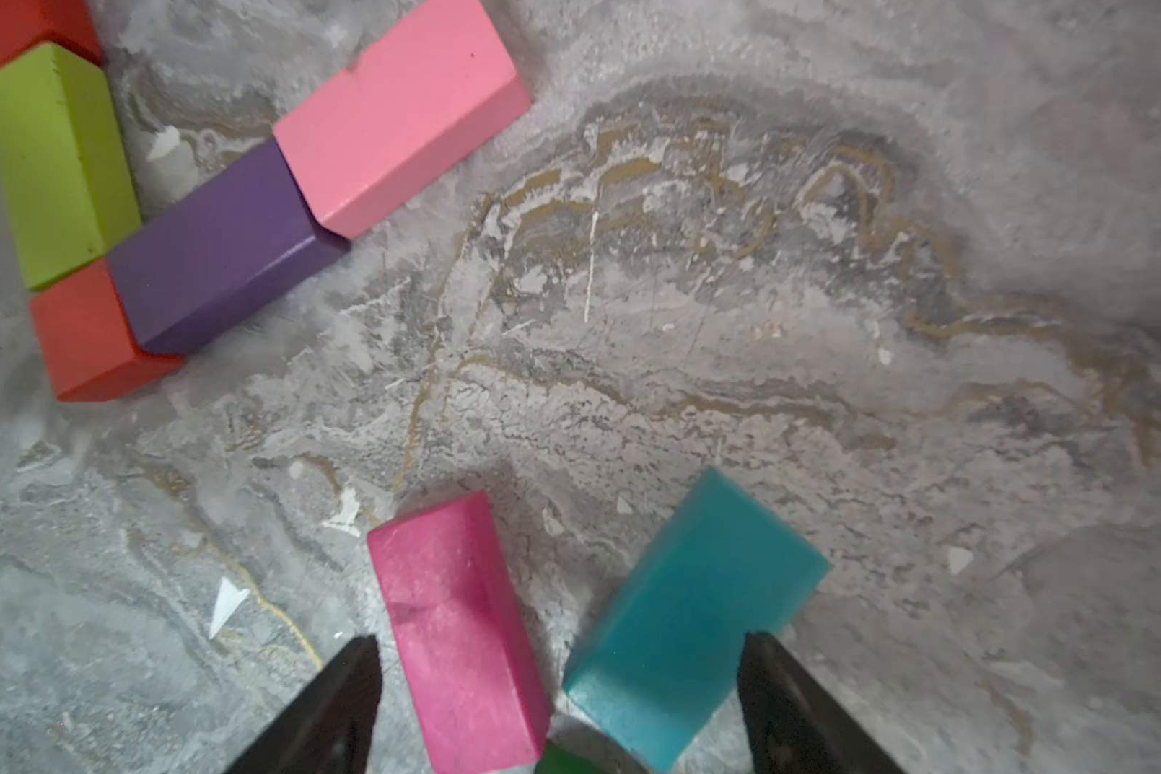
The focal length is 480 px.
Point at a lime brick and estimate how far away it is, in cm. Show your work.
Position in the image: (45, 99)
Endpoints: (32, 49), (85, 264)
Size in pixels = sqrt((85 - 32)^2 + (264 - 49)^2) = 221 px
Actual size: about 6.0 cm
Depth = focal length * actual size / size in pixels = 480 * 6.0 / 221 = 13.0 cm
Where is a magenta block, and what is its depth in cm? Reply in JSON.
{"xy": [435, 552], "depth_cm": 11.8}
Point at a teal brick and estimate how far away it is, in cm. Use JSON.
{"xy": [724, 577], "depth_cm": 10.4}
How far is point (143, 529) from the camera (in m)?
0.151
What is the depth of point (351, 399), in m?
0.138
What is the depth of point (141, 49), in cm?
14.8
